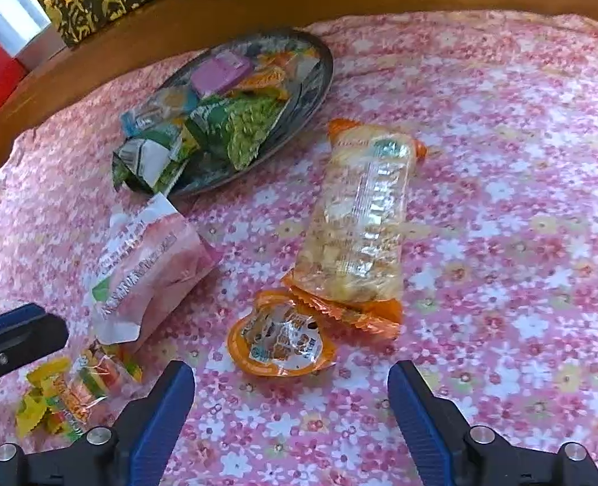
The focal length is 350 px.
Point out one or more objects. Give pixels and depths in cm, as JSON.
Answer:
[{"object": "orange jelly cup", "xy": [280, 341], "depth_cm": 13.1}, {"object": "white-pink drink pouch", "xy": [149, 263], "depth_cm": 14.3}, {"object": "pink floral cloth", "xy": [544, 234], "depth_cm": 12.6}, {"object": "dark round tray", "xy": [319, 82], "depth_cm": 20.7}, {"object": "long cracker pack", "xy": [359, 217], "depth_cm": 14.1}]

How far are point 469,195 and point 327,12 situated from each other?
19.6 cm

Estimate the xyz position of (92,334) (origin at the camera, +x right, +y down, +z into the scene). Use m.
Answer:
(-0.126, 0.053, 0.179)

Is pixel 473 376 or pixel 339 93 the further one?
pixel 339 93

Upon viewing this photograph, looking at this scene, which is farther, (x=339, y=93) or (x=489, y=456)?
(x=339, y=93)

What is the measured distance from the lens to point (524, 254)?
0.414 ft

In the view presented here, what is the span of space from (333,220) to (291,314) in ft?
0.139

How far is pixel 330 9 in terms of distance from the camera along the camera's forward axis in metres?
0.236

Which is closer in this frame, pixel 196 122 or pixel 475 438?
pixel 475 438

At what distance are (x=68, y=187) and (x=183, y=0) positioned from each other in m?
0.207

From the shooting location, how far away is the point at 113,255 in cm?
15.9

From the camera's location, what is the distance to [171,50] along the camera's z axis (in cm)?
28.7

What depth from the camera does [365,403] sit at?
0.404ft

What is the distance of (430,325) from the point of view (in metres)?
0.129

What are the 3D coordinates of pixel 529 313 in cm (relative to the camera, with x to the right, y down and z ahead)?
(9.3, 2.6, 11.5)

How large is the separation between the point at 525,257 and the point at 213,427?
154 millimetres

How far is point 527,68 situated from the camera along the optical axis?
0.182 meters

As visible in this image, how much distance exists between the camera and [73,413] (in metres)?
0.131
